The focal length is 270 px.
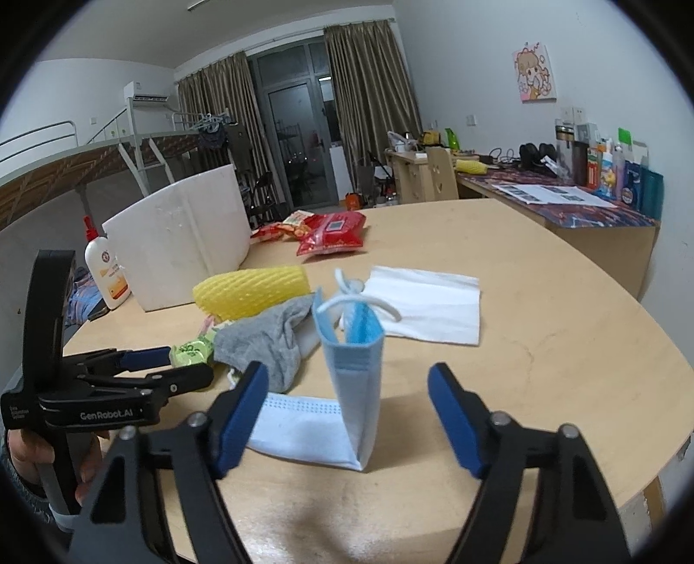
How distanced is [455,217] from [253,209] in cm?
285.0

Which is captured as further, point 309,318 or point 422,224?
point 422,224

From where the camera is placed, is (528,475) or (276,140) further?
(276,140)

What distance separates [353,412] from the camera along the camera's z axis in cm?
9.5

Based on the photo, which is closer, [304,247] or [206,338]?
[206,338]

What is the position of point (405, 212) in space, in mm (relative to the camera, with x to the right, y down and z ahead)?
(111, -159, 485)

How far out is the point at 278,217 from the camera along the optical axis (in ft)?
10.601

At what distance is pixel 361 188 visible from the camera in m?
3.064

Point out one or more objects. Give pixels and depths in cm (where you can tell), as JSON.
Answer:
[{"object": "white napkin", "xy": [430, 303], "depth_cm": 22.3}, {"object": "white bottle", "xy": [106, 269]}, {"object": "blue face mask", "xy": [356, 369], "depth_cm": 8.3}]

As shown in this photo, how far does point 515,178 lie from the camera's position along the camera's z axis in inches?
26.93

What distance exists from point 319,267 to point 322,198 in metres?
3.676

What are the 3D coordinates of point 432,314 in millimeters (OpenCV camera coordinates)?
(68, 15, 205)

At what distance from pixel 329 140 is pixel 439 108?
66.82 inches

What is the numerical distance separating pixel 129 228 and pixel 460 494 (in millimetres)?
428

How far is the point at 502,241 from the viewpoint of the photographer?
0.323 m

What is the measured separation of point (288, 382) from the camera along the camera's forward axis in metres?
0.177

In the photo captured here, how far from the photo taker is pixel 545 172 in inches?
29.02

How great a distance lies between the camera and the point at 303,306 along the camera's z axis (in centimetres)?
21.1
